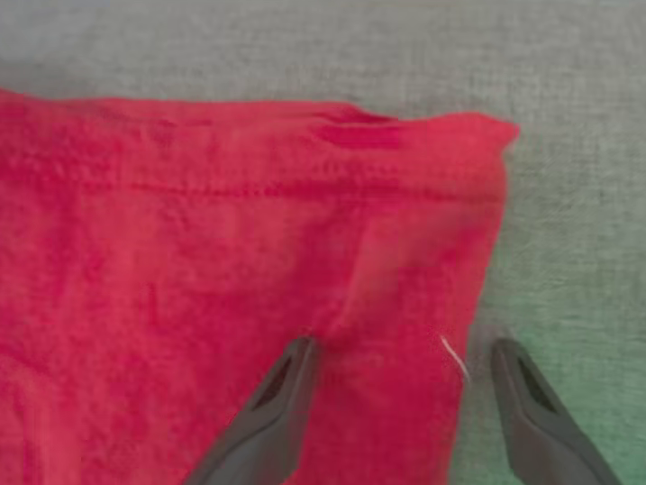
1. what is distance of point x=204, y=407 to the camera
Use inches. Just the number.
4.1
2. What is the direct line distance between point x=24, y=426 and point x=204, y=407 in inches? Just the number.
1.7
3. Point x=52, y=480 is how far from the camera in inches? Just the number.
4.2
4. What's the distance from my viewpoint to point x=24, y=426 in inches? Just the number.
4.4
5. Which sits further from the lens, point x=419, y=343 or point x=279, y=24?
point x=279, y=24
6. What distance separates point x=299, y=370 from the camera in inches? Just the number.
3.5
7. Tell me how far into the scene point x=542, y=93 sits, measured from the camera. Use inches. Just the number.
4.2
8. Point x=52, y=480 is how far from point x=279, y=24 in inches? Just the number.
4.9
